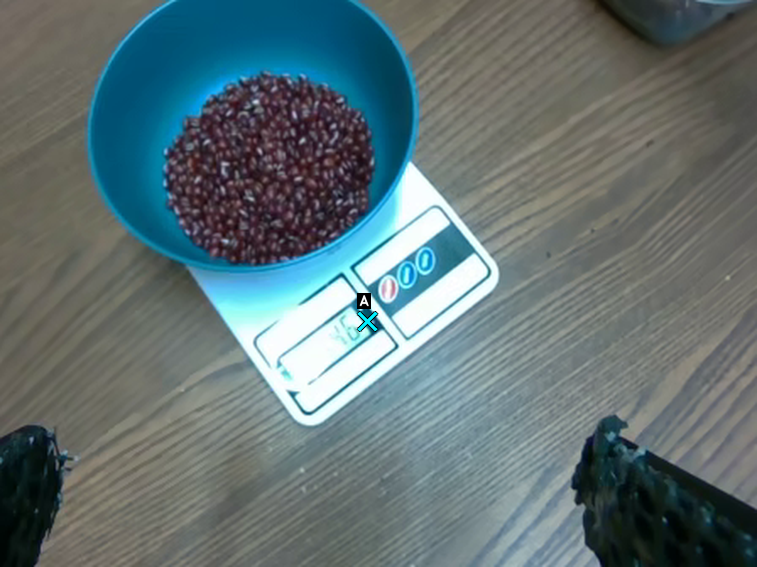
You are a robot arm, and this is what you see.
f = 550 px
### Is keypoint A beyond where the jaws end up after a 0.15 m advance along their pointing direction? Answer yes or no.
Yes

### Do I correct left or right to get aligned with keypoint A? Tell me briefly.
Should be right.

